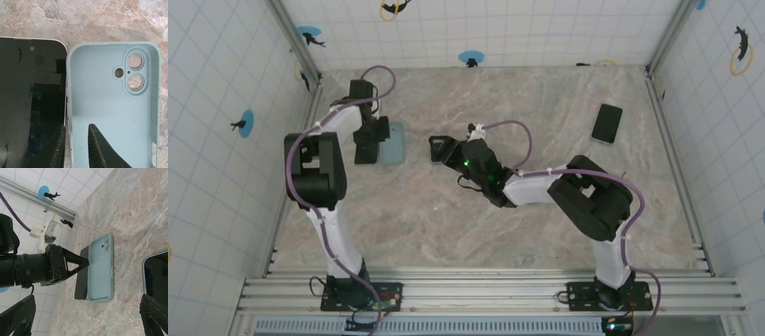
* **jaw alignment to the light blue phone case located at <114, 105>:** right by 3.3 centimetres, up by 0.1 centimetres
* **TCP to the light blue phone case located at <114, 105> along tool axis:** 3.0 centimetres
